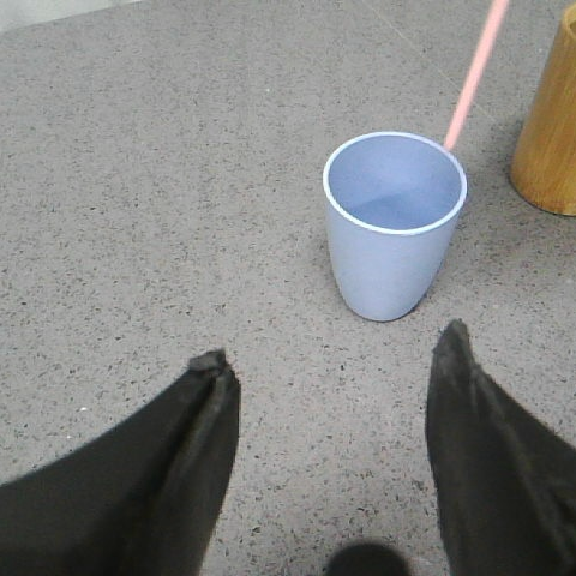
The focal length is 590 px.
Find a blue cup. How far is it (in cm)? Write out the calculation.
Location: (395, 186)
Opposite edges: (390, 132), (405, 313)
Apparent size = √((405 - 390)² + (313 - 132)²) = 182 px
Physical size ≈ 11.2 cm
Distance = focal length × physical size / apparent size = 590 × 11.2 / 182 = 36.3 cm
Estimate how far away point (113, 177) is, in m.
0.463
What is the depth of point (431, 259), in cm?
32.7
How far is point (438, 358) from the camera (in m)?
0.118
